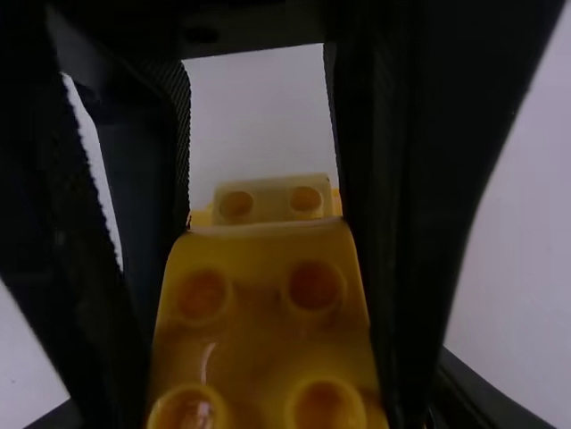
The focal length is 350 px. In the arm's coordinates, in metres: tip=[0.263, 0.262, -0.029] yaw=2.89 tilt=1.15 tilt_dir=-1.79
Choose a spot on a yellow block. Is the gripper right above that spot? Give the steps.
Yellow block: pixel (258, 348)
Spot straight below the gripper: (289, 347)
Gap right in the image ≈ -0.001 m
Gap up in the image ≈ -0.015 m
Image right, in the arm's axes = (cos(yaw), sin(yaw)) = (cos(2.89), sin(2.89)) = (-0.969, 0.249)
Image up, in the arm's axes = (-sin(yaw), cos(yaw)) = (-0.249, -0.969)
Move = gap right * image right + gap up * image up = -0.001 * (-0.969, 0.249) + (-0.015) * (-0.249, -0.969) = (0.005, 0.014) m
Target = tip + move = (0.263, 0.262) + (0.005, 0.014) = (0.268, 0.276) m
Distance to move = sqrt(0.005^2 + 0.014^2) = 0.015 m
Lined up (within 0.02 m)? 0.015 < 0.02, so yes
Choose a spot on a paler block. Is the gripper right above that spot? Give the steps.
Paler block: pixel (270, 198)
Spot straight below the gripper: (289, 347)
Gap right in the image ≈ -0.002 m
Gap up in the image ≈ 0.023 m
Image right, in the arm's axes = (cos(yaw), sin(yaw)) = (cos(2.89), sin(2.89)) = (-0.969, 0.249)
Image up, in the arm's axes = (-sin(yaw), cos(yaw)) = (-0.249, -0.969)
Move = gap right * image right + gap up * image up = -0.002 * (-0.969, 0.249) + 0.023 * (-0.249, -0.969) = (-0.004, -0.023) m
Target = tip + move = (0.263, 0.262) + (-0.004, -0.023) = (0.259, 0.239) m
Distance to move = sqrt((-0.004)^2 + (-0.023)^2) = 0.023 m
Lined up (within 0.02 m)? 0.023 >= 0.02, so no
